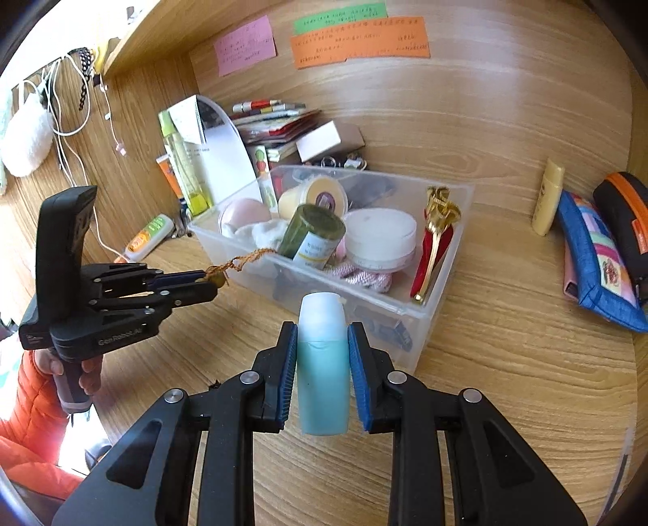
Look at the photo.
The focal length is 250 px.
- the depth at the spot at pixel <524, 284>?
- Roughly 19.7cm from the viewpoint.
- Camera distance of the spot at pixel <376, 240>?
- I'd estimate 20.0cm.
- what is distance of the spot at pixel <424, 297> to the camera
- Around 19.9cm.
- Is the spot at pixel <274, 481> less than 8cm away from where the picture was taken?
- No
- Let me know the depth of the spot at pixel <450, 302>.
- Somewhere near 20.6cm.
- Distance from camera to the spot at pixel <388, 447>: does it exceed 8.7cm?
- Yes
